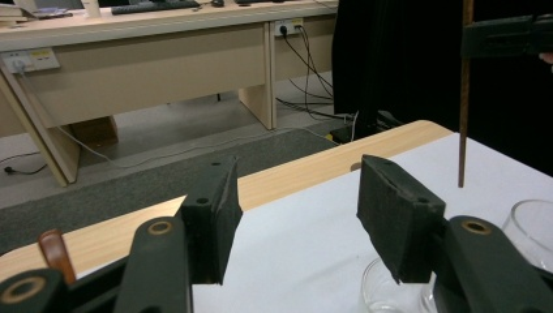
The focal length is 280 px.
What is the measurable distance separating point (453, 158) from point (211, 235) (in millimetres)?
525

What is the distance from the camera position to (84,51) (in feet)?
3.967

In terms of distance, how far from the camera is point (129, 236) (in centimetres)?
39.2

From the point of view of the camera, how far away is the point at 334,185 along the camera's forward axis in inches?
17.19

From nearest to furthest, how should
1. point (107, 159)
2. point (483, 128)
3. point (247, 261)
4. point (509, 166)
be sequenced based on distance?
point (247, 261), point (509, 166), point (483, 128), point (107, 159)

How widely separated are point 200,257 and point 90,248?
1.290 feet

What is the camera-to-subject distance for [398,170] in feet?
0.296

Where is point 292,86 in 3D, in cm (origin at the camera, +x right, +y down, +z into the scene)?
(15.1, -62.5, 250.9)

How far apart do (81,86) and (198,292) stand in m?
1.352

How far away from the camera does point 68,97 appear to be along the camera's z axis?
50.46 inches

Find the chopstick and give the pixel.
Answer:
(464, 98)

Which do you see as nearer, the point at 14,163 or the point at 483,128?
the point at 483,128

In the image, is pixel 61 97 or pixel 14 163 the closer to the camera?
pixel 61 97

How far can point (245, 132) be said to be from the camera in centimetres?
188.6

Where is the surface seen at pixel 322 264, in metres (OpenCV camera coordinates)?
(0.054, 0.124, 0.326)

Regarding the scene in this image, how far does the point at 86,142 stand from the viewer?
5.721ft

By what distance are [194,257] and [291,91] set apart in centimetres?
240.9

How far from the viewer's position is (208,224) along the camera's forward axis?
0.071 meters
